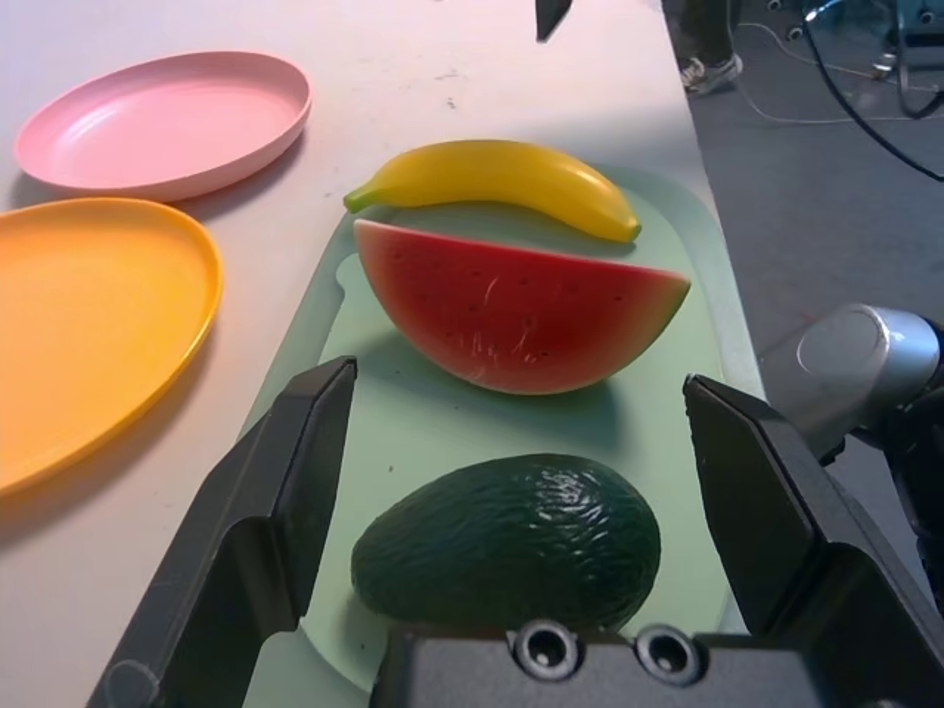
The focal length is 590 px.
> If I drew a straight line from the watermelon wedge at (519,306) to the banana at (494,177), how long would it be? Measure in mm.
~146 millimeters
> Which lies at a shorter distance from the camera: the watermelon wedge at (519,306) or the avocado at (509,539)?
the avocado
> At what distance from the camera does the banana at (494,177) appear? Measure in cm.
~33.8 centimeters
